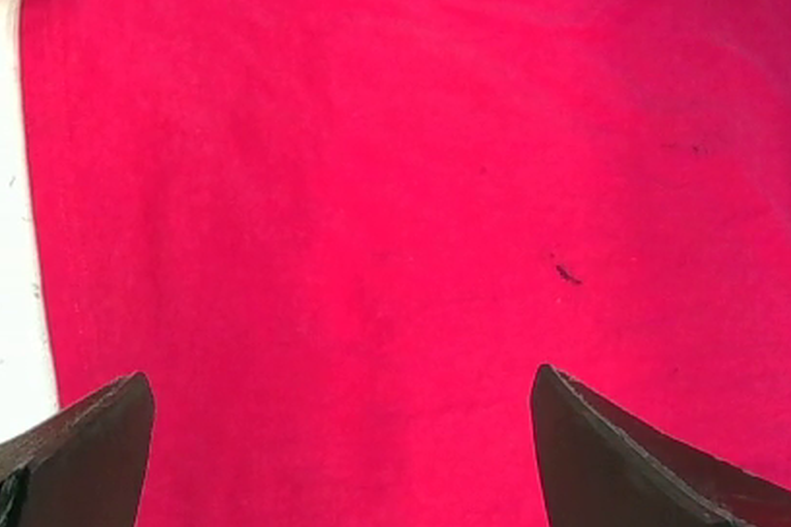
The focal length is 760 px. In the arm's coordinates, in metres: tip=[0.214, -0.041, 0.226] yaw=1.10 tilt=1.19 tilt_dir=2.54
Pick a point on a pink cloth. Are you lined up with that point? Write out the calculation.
Pink cloth: at (388, 140)
Spot straight below the gripper: (195, 466)
Gap right in the image ~ 0.096 m
Gap up in the image ~ 0.177 m
Image right, in the arm's axes = (cos(yaw), sin(yaw)) = (cos(1.10), sin(1.10)) = (0.454, 0.891)
Image up, in the arm's axes = (-sin(yaw), cos(yaw)) = (-0.891, 0.454)
Move = gap right * image right + gap up * image up = 0.096 * (0.454, 0.891) + 0.177 * (-0.891, 0.454) = (-0.114, 0.166) m
Goal = tip + move = (0.214, -0.041) + (-0.114, 0.166) = (0.100, 0.125) m
Length of the move = sqrt((-0.114)**2 + 0.166**2) = 0.201 m
Lined up (within 0.02 m)? 0.201 >= 0.02, so no
